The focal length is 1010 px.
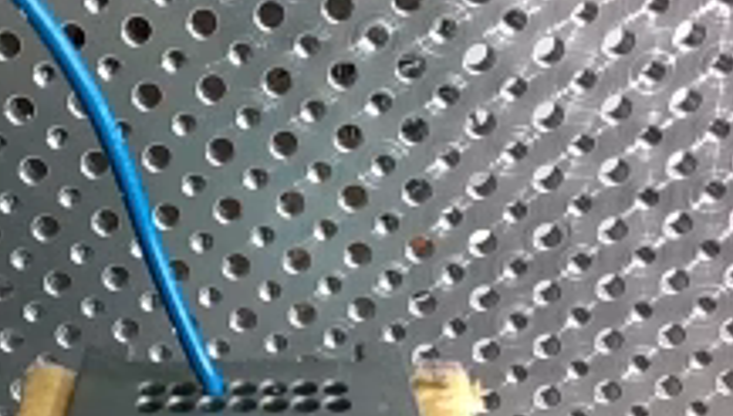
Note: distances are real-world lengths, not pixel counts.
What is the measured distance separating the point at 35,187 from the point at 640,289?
198mm

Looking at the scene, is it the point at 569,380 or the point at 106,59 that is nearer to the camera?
the point at 106,59

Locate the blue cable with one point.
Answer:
[96, 109]

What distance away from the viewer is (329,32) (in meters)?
0.30

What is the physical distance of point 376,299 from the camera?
33.8 centimetres

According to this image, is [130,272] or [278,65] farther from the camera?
[130,272]

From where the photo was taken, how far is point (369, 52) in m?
0.31

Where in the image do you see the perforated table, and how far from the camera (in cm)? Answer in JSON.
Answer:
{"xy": [613, 160], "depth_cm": 33.1}

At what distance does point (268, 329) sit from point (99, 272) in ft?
0.20

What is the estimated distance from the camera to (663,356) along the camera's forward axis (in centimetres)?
35.5

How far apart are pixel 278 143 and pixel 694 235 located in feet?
0.44

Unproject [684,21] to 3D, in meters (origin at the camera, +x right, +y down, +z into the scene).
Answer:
(0.091, -0.054, 0.314)

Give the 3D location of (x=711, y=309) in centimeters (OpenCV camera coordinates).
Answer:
(11.2, 3.4, 35.1)

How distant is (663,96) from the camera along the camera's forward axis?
1.054 ft

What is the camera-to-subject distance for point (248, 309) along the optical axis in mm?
341

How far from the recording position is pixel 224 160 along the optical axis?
319 millimetres

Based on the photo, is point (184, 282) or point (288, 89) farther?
point (184, 282)

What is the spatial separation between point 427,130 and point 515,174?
1.23 inches

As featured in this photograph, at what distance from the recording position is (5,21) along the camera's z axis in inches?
11.58
